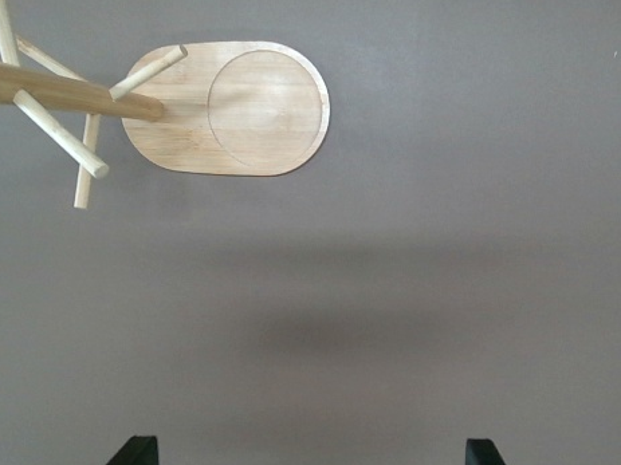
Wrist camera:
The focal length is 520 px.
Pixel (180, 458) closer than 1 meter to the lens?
yes
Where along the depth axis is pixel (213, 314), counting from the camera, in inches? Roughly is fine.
24 inches
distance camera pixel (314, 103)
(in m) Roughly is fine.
0.54 meters
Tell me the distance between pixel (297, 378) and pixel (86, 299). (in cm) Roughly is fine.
26 centimeters
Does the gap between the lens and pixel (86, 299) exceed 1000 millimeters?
no
